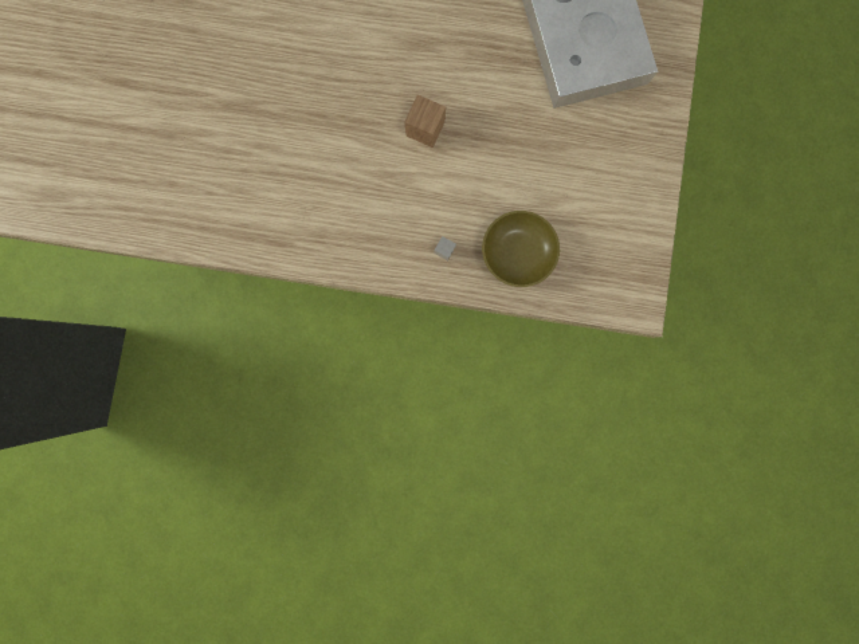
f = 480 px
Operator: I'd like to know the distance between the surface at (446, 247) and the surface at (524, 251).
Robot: 0.10 m.
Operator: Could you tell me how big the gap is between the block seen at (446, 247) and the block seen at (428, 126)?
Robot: 0.12 m.
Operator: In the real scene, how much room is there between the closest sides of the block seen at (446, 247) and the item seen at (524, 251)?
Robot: 0.03 m.
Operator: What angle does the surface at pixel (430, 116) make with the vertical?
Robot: 90°.
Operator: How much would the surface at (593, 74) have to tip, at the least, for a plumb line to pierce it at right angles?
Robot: 0°.
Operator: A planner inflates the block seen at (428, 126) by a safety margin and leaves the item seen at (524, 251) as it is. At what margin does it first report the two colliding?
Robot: 0.12 m.
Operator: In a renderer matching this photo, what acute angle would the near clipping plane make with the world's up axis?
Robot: 86°.
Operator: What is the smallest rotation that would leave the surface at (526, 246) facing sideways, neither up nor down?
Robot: 90°.
